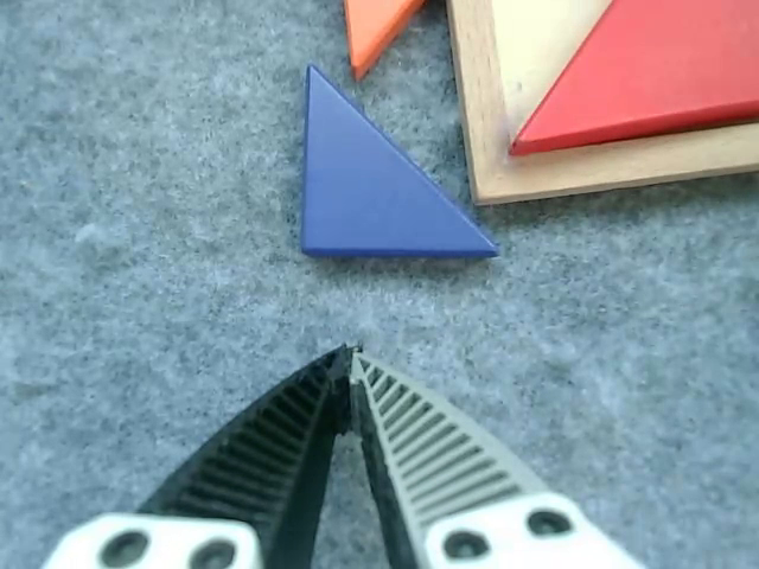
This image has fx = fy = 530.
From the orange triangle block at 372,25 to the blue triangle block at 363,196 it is 0.042m.
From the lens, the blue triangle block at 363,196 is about 0.128m away.
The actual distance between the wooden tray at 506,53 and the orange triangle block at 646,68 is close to 0.032m.
